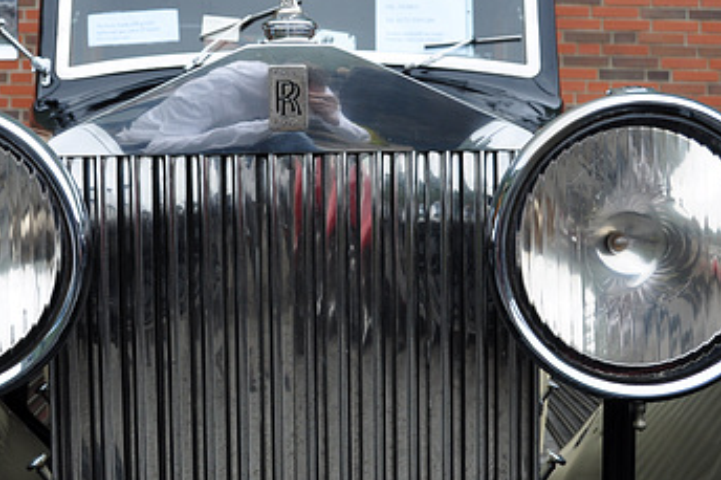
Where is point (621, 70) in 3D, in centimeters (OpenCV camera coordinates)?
(133, -87, 653)

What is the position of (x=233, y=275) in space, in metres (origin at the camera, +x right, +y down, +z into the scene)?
(-0.17, 0.05, 1.69)

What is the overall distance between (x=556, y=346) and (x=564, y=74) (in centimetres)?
506

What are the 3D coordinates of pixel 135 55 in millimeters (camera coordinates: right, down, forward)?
(-522, -427, 2899)

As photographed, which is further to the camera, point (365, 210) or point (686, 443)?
point (686, 443)

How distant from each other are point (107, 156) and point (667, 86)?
5.42m

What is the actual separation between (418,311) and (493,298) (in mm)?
132

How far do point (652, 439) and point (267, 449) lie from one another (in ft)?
2.26

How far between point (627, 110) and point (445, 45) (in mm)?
1356

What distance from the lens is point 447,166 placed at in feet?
5.60

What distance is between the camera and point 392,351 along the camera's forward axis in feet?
5.66

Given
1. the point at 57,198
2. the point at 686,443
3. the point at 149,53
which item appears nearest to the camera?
the point at 57,198

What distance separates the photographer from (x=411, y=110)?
1714mm

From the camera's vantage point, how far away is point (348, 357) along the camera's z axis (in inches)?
67.6

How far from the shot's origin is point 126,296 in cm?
170

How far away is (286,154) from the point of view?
167cm

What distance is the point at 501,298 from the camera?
1.60m

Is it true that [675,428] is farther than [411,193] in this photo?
Yes

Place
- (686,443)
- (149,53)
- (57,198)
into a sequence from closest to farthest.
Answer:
(57,198) → (686,443) → (149,53)

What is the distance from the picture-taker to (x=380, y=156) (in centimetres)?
169

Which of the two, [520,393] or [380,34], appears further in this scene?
[380,34]

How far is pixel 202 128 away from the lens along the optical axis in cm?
168

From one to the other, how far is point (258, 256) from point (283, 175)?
0.11m
